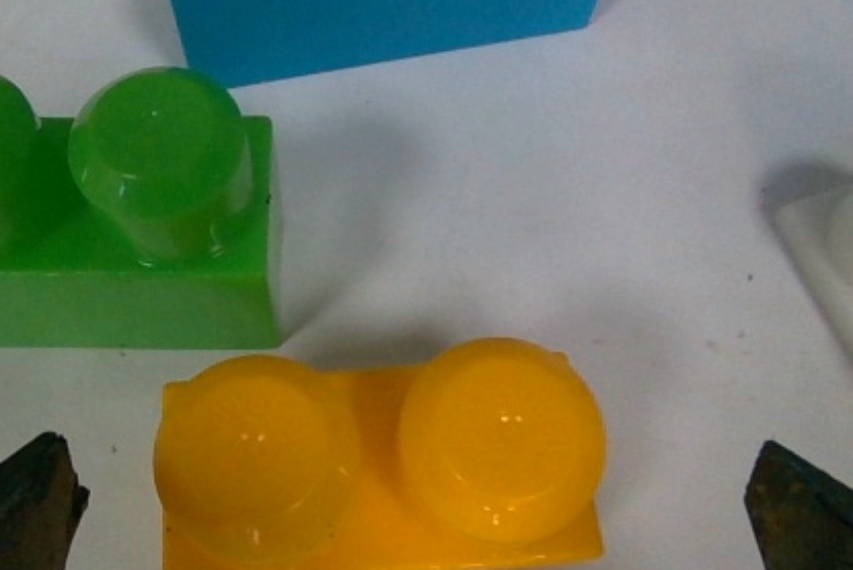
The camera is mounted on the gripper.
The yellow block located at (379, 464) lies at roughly 11.6 centimetres from the camera.
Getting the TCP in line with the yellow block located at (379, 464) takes 0.3 centimetres to the left and 1.0 centimetres down.
